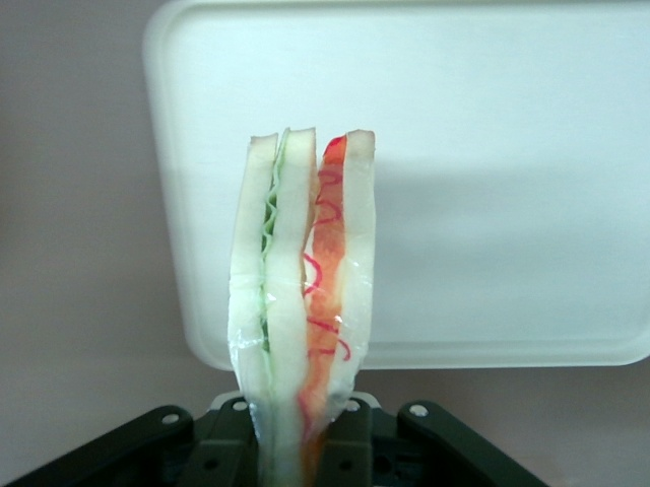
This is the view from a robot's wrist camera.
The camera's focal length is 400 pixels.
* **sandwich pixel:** [302, 294]
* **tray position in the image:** [488, 203]
